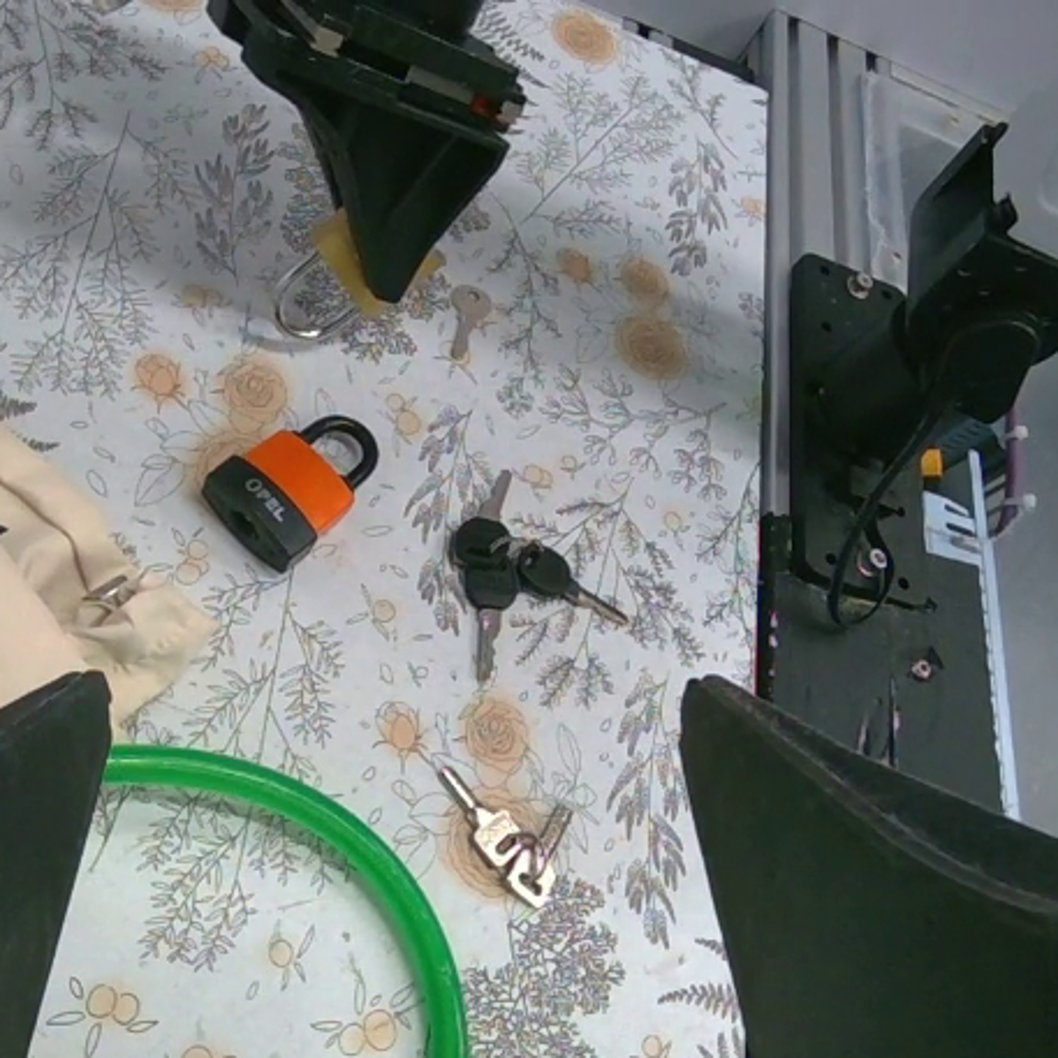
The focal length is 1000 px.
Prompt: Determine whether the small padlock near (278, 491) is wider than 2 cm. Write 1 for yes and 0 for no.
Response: 1

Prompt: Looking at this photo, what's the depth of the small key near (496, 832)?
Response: 37.0 cm.

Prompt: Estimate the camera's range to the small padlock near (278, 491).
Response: 37.4 cm.

